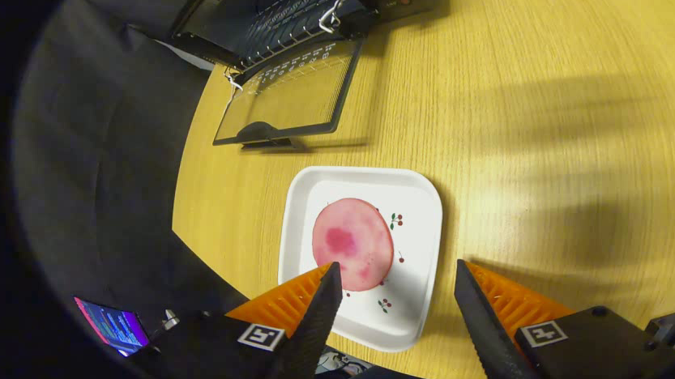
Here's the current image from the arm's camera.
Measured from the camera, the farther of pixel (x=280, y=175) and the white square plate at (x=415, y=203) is pixel (x=280, y=175).
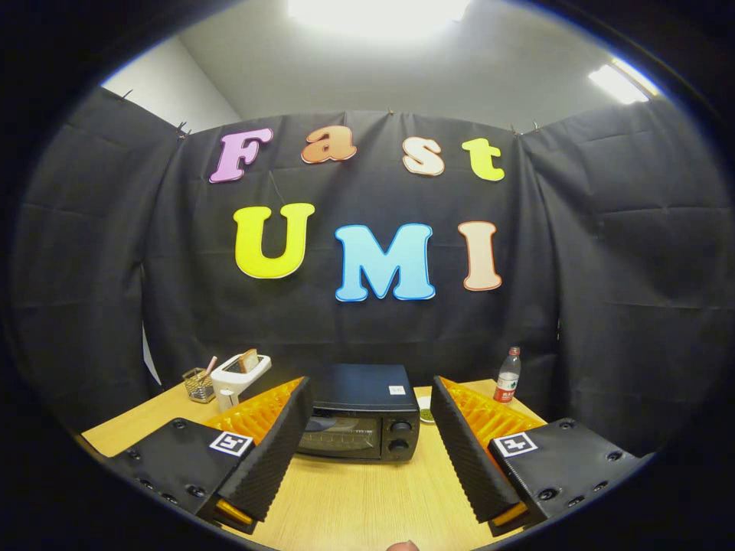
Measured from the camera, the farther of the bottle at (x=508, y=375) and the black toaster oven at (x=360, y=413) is the bottle.
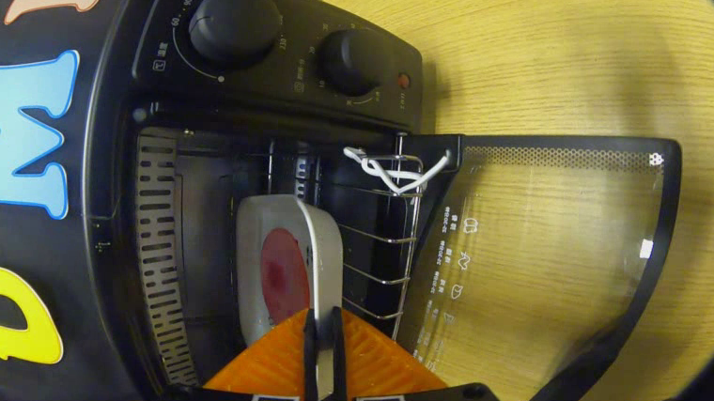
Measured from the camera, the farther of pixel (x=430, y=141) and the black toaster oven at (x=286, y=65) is pixel (x=430, y=141).
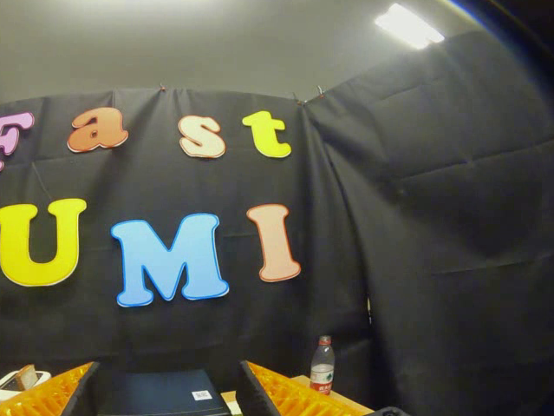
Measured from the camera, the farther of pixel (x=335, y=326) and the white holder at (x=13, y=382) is pixel (x=335, y=326).
